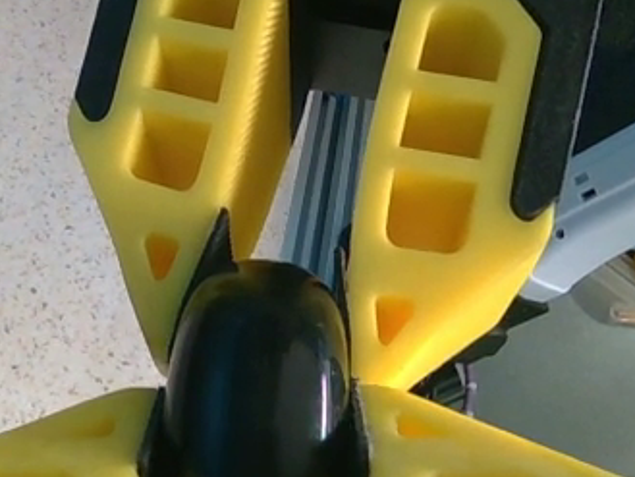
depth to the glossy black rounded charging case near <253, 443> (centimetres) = 7.3
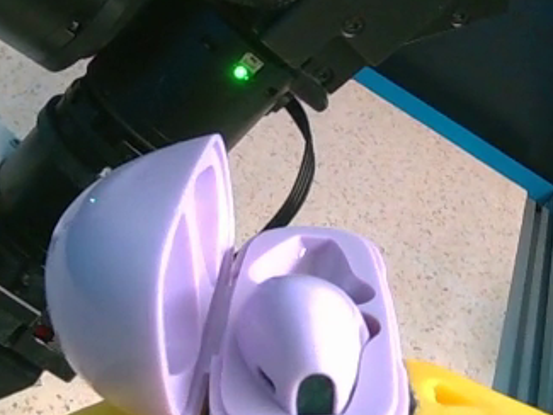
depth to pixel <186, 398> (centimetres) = 6.9
